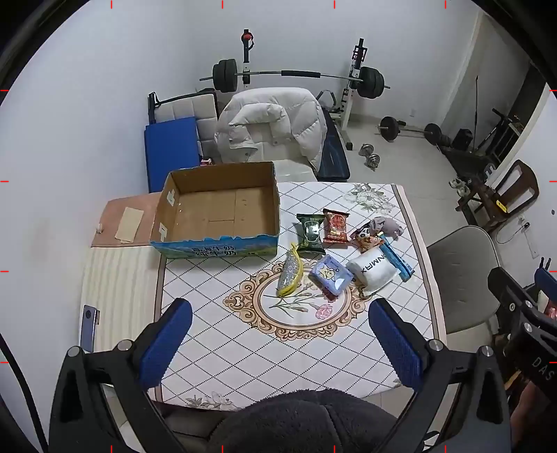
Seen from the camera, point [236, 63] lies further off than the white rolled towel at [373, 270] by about 91.3 cm.
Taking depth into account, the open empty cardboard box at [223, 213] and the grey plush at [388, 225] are 49.3 cm apart.
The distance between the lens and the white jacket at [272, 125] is 95.3 cm.
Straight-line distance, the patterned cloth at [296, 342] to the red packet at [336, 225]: 32.2 cm.
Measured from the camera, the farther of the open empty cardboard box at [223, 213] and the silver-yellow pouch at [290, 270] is the open empty cardboard box.
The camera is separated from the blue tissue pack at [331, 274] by 51.2 cm.
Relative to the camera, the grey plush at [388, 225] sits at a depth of 57.8 cm.
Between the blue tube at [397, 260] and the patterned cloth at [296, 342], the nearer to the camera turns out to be the patterned cloth.
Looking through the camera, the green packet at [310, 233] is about 55.3 cm away.
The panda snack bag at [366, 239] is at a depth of 55.1 cm.
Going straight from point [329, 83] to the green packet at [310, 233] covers 190.4 cm.
